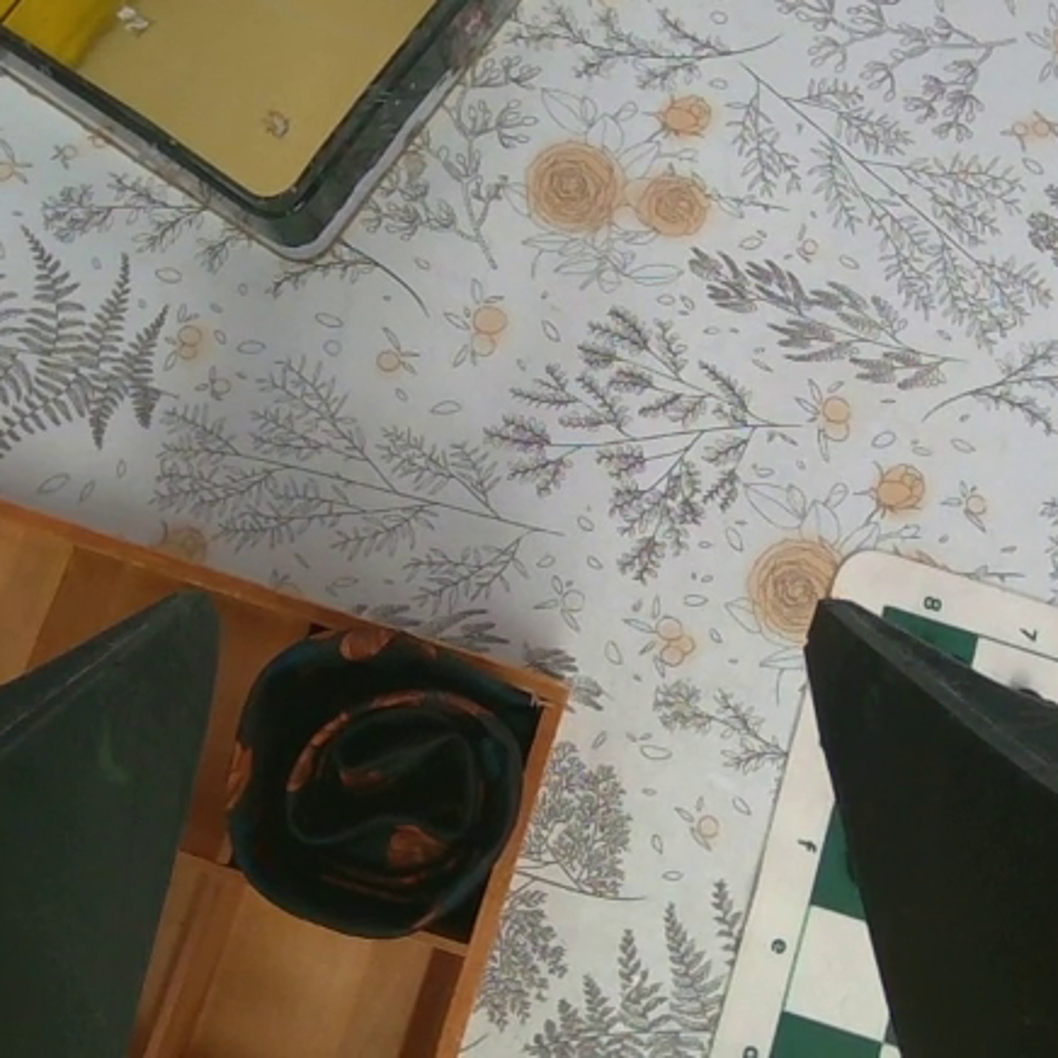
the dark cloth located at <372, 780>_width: 9 centimetres
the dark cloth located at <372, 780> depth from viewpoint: 33 centimetres
